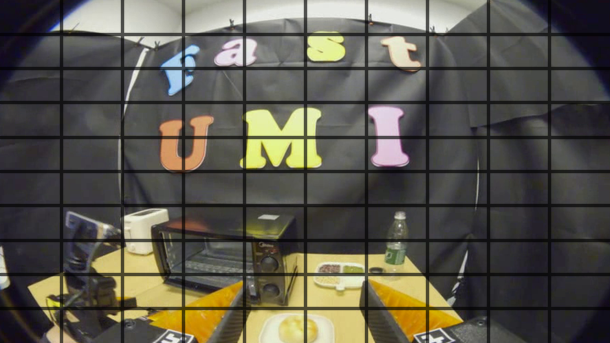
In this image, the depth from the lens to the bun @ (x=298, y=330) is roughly 0.272 m.
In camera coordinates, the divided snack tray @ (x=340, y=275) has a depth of 0.534 m.
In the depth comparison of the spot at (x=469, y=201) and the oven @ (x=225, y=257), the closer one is the oven @ (x=225, y=257).
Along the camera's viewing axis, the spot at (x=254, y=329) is 0.310 m out.
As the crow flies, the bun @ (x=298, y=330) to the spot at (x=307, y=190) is 0.652 m.
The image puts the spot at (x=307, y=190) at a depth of 0.889 m.
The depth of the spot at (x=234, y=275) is 0.471 m.
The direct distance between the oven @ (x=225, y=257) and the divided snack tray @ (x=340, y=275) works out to 0.343 m.
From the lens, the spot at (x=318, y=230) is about 0.863 m away.
